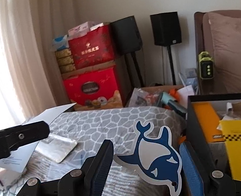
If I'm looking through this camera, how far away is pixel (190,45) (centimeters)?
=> 105.4 centimeters
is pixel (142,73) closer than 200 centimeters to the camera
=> yes
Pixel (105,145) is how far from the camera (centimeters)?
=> 11.1 centimeters
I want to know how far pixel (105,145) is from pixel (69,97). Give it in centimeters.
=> 88.3 centimeters
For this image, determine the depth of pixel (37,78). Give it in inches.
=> 31.1 inches
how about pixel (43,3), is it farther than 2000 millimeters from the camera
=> no
